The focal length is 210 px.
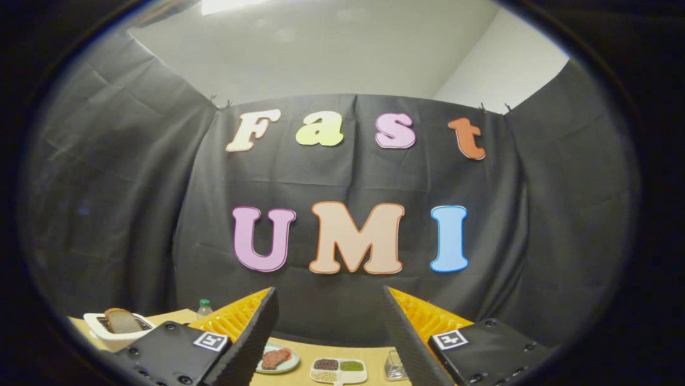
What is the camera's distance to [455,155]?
0.752m

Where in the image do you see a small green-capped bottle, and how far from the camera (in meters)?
[204,307], 0.393 meters

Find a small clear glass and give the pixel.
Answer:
[395,364]

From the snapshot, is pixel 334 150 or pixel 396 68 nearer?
pixel 334 150

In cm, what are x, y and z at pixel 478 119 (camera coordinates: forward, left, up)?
(79.5, -67.1, 43.3)

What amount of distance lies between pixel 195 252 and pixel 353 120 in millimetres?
993

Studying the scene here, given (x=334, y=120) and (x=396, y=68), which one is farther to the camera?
(x=396, y=68)

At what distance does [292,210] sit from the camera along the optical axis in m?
0.757

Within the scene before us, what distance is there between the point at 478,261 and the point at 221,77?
2665 mm

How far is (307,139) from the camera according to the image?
0.841 m

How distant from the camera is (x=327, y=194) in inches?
29.93

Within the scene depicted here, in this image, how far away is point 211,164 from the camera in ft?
2.843

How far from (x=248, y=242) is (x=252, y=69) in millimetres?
1905

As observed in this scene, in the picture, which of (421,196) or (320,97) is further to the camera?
(320,97)

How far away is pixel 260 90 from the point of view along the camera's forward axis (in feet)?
6.036

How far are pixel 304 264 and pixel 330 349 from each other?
39.1 cm

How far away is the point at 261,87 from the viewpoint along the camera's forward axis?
1.803 meters

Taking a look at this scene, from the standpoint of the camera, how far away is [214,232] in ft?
2.492

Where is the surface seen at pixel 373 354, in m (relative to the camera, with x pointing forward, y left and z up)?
(0.495, -0.117, -0.637)

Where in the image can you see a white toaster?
(122, 336)
